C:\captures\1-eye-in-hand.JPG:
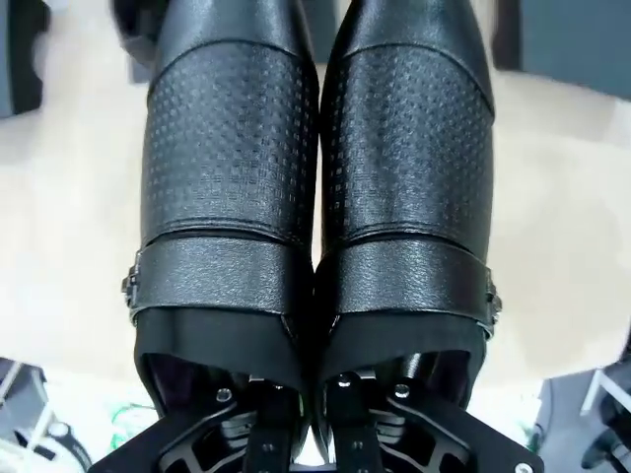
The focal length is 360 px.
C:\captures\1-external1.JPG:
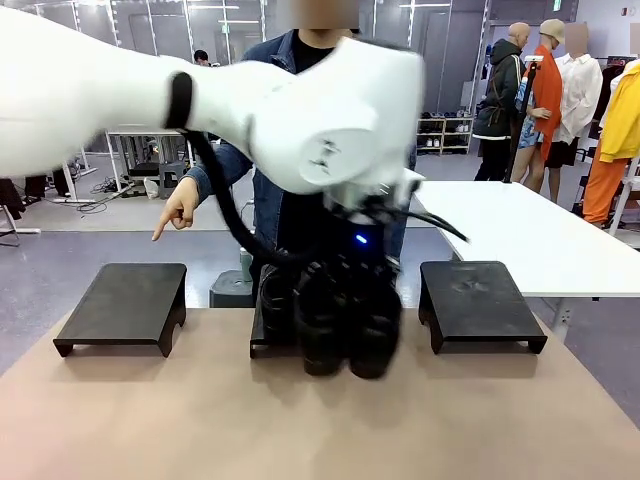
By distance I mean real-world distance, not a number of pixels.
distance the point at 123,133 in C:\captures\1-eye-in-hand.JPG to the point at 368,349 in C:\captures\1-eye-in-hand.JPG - 40.6 cm
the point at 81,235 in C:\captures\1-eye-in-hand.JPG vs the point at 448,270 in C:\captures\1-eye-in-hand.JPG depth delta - 29.6 cm
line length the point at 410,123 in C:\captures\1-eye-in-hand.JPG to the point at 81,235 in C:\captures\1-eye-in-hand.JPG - 44.8 cm
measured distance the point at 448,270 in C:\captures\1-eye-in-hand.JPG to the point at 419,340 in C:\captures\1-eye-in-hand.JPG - 2.4 cm
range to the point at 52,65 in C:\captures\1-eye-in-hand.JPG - 35.8 cm
